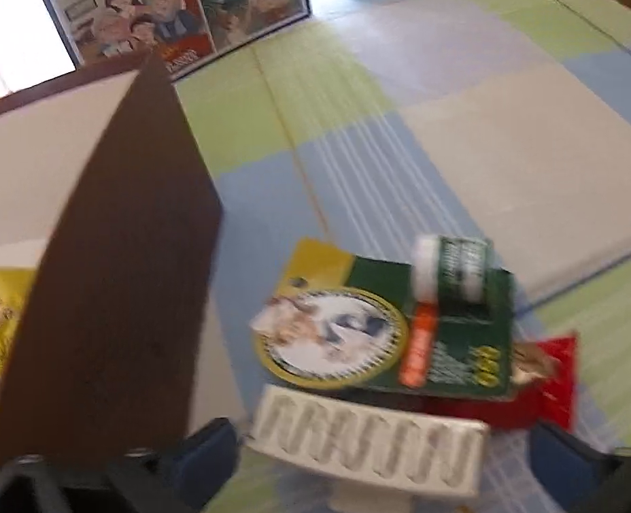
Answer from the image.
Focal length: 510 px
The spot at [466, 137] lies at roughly 31cm from the camera.
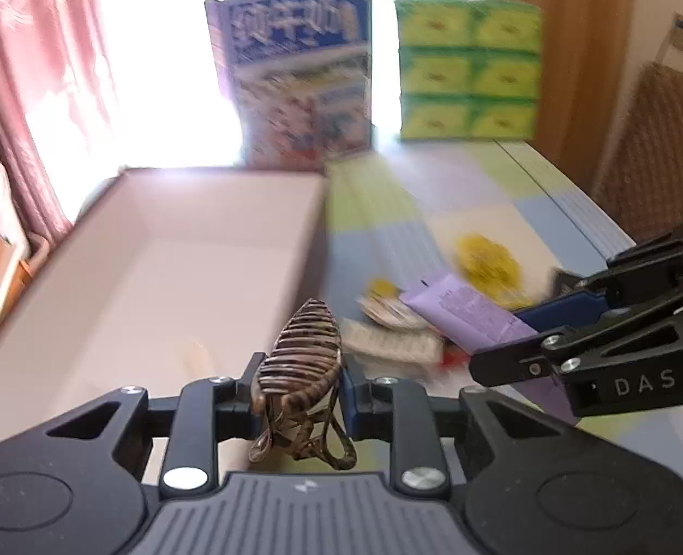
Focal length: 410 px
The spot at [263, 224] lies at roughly 46cm from the camera.
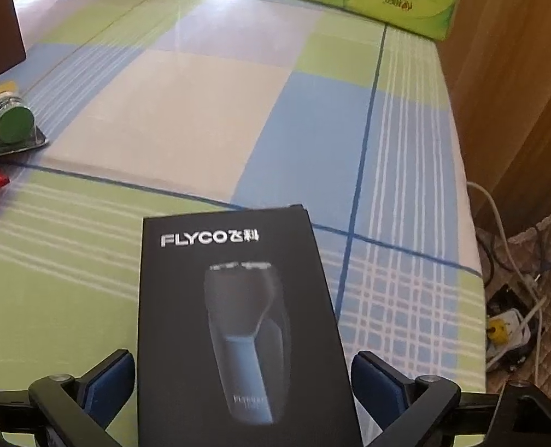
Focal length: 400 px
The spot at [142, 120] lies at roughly 30cm from the camera.
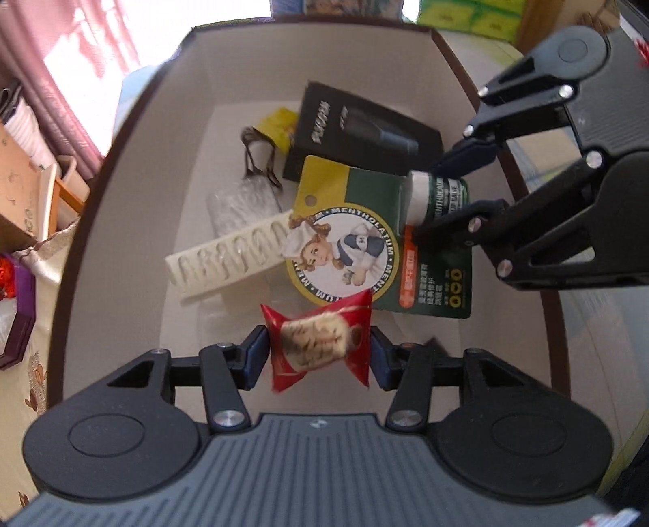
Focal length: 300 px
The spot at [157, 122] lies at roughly 20cm from the camera.
